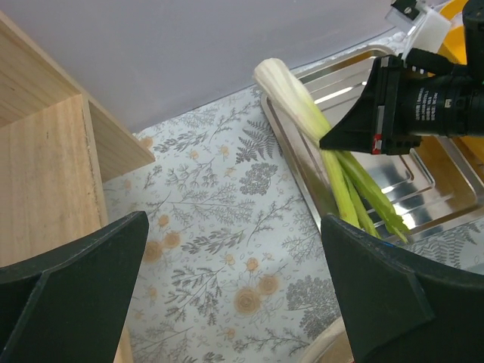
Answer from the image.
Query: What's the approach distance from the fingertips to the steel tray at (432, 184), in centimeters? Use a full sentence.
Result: Projected onto the approach axis, the distance from the fingertips to the steel tray at (432, 184) comes to 21.2 centimeters.
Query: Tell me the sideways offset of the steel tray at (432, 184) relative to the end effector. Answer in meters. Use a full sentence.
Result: Taken left-right from the claw, the steel tray at (432, 184) is located 0.307 meters right.
